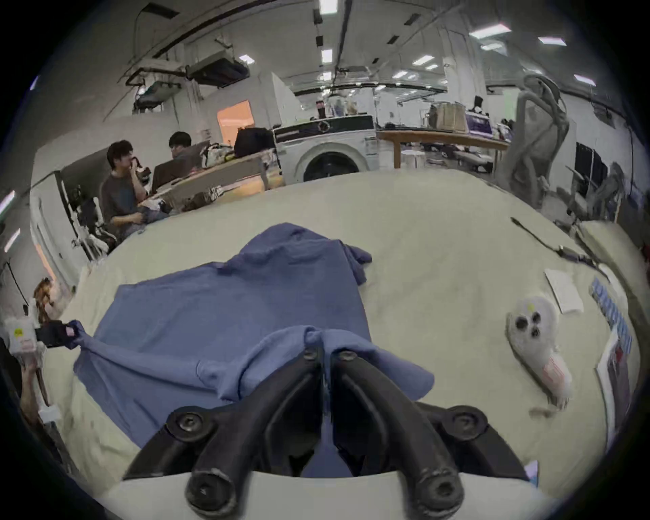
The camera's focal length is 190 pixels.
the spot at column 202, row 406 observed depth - 122 mm.
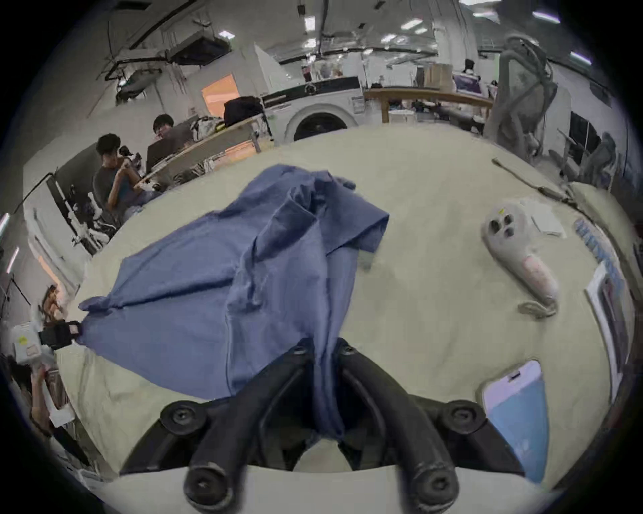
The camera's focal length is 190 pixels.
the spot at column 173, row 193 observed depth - 764 mm.
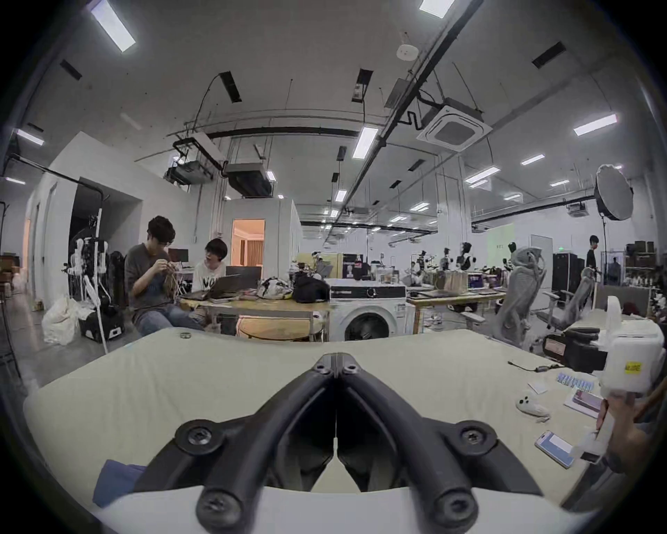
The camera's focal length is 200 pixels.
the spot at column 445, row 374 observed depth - 629 mm.
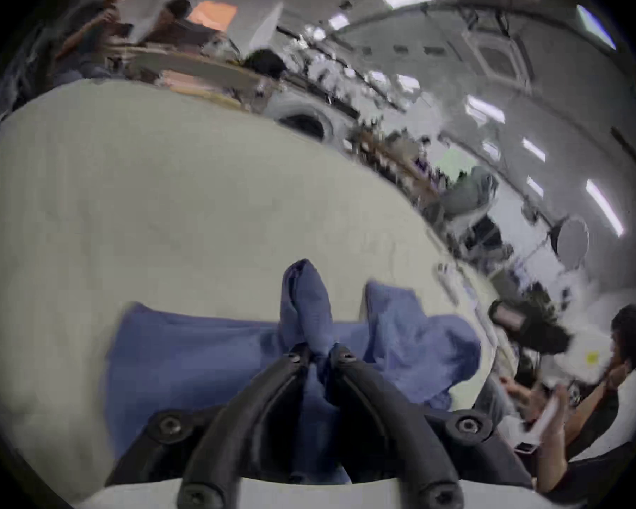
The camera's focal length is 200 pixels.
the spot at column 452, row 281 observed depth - 486 mm.
